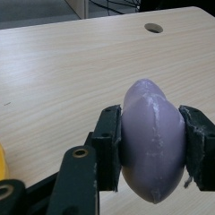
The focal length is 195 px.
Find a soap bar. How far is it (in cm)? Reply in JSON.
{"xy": [152, 138], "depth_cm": 7.7}
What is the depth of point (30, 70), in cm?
33.0
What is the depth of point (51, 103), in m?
0.293
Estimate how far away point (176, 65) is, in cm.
41.4
